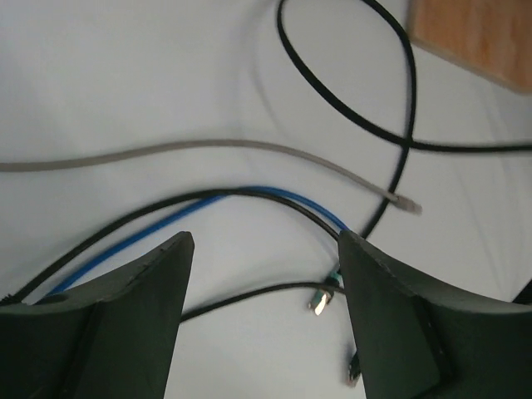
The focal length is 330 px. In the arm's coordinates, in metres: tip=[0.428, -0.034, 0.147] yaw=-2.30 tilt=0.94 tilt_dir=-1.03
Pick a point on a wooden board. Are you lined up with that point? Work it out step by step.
Wooden board: pixel (485, 35)
Spot straight below the gripper: (208, 224)
Gap right in the image ≈ 0.341 m
Gap up in the image ≈ 0.223 m
Image right, in the arm's axes = (cos(yaw), sin(yaw)) = (cos(-2.30), sin(-2.30)) = (-0.666, -0.746)
Image up, in the arm's axes = (-sin(yaw), cos(yaw)) = (0.746, -0.666)
Move = gap right × image right + gap up × image up = 0.341 × (-0.666, -0.746) + 0.223 × (0.746, -0.666) = (-0.061, -0.403) m
Target = tip + move = (0.428, -0.034) + (-0.061, -0.403) = (0.367, -0.437) m
Distance to move = √((-0.061)² + (-0.403)²) = 0.408 m
Lined up (within 0.02 m)? 0.408 ≥ 0.02, so no
